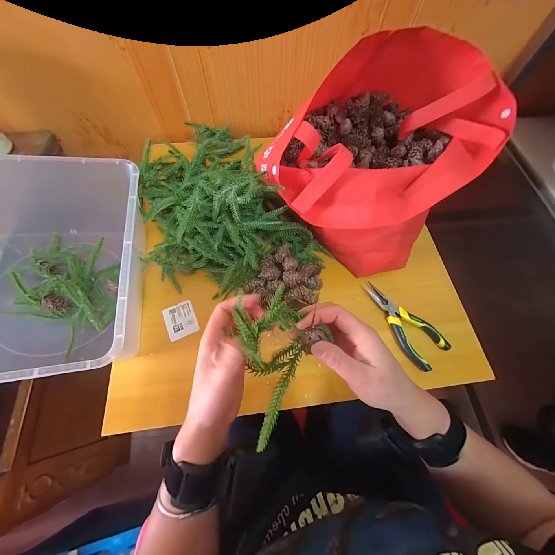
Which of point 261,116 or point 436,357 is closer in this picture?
point 436,357

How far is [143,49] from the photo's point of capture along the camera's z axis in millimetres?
435

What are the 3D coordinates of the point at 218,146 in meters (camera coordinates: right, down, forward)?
(-0.133, -0.298, 0.539)

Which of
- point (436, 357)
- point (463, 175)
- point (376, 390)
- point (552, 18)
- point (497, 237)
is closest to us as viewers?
point (376, 390)

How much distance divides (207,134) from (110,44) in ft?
0.679

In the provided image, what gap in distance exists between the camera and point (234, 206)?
1.094 ft

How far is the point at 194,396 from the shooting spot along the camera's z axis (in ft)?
0.710

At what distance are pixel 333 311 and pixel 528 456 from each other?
3.716 ft

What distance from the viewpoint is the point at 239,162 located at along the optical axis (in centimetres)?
42.1

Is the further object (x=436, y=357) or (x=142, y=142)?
(x=142, y=142)

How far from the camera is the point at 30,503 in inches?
17.09

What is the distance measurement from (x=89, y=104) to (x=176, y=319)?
20.07 inches

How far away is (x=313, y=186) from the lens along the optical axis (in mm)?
326

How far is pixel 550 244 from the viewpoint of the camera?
0.484m

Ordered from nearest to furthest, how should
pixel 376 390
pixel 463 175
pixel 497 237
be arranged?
pixel 376 390 → pixel 463 175 → pixel 497 237

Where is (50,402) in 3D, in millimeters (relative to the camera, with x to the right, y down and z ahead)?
(-474, 260, 497)

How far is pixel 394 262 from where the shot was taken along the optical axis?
42.2cm

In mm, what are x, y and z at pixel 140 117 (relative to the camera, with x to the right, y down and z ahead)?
(-314, -365, 544)

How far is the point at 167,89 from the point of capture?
495 mm

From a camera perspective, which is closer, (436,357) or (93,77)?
(436,357)

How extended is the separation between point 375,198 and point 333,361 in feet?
0.747

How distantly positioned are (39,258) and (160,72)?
16.22 inches

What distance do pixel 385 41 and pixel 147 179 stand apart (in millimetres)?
412
